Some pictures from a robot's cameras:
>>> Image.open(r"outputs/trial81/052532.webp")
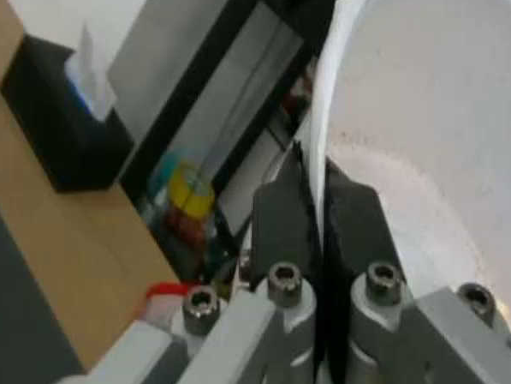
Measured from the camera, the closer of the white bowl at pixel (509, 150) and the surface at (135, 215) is the white bowl at pixel (509, 150).
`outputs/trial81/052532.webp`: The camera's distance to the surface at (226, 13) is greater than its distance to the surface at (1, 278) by 31.5cm.
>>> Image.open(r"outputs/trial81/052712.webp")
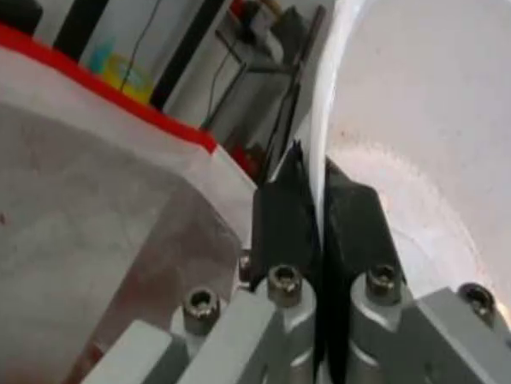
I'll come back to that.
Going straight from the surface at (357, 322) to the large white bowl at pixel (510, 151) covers 17.2cm.
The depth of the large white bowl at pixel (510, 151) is 21.0cm.
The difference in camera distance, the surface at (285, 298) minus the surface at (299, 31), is -220.0cm.
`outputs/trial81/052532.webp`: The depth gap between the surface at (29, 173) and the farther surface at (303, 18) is 14.4cm.
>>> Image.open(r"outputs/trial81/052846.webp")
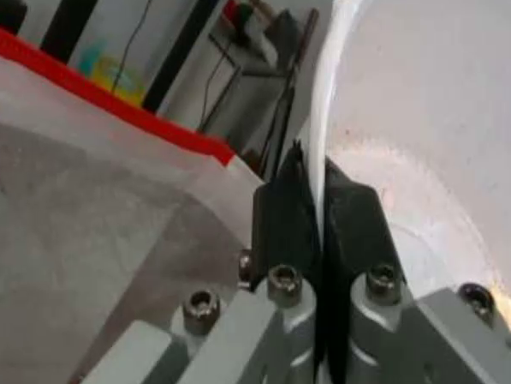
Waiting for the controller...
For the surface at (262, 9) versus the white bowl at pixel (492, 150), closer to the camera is the white bowl at pixel (492, 150).
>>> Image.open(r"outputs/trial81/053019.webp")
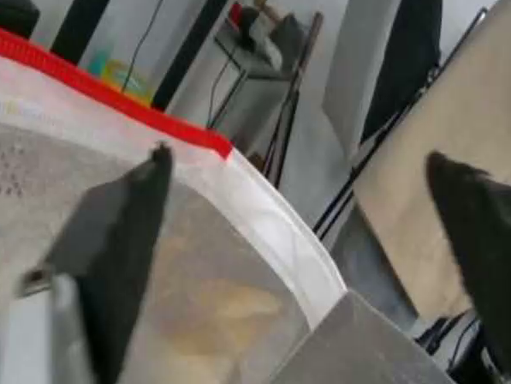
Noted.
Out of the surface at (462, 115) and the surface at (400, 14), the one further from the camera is the surface at (400, 14).
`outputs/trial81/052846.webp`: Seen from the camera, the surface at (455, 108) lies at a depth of 21.3cm.
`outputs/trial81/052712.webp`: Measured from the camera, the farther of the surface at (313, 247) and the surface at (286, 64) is the surface at (286, 64).
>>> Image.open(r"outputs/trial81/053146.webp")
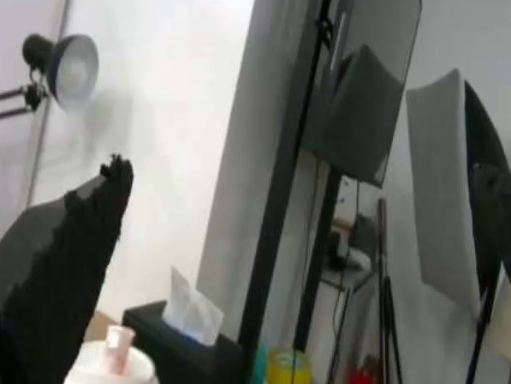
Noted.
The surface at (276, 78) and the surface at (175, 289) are 46.6cm apart.
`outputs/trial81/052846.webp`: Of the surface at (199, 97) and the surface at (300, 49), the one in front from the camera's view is the surface at (199, 97).
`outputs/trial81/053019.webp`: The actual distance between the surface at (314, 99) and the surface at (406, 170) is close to 191.0cm.
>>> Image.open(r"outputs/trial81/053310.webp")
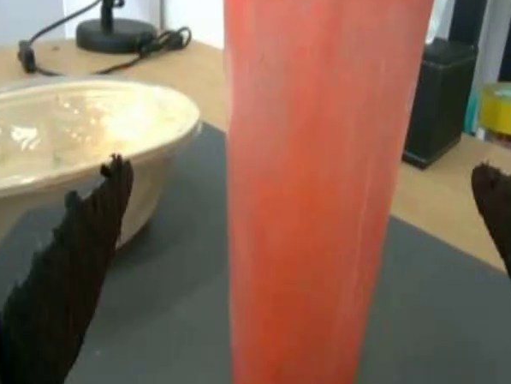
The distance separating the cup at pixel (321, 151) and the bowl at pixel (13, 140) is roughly 28.1cm.
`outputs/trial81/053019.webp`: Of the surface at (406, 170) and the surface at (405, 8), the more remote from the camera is the surface at (405, 8).
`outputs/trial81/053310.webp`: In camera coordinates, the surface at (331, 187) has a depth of 13.8cm.
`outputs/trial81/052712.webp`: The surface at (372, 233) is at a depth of 10.0cm.
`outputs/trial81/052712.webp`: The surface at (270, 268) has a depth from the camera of 9.1cm.
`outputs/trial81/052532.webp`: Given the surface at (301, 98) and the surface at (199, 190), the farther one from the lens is the surface at (301, 98).
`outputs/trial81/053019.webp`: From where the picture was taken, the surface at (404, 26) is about 137.1cm away.
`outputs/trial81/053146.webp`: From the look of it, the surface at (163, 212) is 94.1cm from the camera.
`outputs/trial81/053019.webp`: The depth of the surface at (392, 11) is 131.8cm.
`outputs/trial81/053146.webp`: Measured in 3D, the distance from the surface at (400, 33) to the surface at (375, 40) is 32.7cm.
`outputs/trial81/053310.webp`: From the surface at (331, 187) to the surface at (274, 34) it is 4.2cm.
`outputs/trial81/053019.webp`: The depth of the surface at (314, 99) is 269.6cm.
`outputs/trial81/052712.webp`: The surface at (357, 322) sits 8.5cm from the camera.
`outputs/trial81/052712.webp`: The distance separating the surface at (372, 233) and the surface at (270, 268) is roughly 2.7cm.
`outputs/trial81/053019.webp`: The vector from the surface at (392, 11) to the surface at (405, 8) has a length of 5.0cm.
